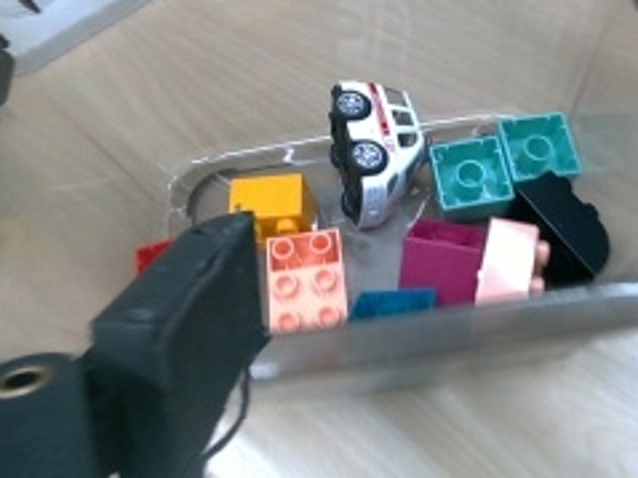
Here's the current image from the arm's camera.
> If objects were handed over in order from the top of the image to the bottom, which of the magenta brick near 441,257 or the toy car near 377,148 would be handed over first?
the toy car
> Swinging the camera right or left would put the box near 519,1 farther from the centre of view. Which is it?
left
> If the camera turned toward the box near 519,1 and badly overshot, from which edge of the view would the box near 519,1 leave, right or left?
left
